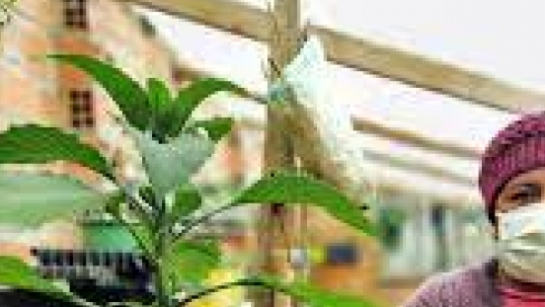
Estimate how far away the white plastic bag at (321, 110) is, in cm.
137.1
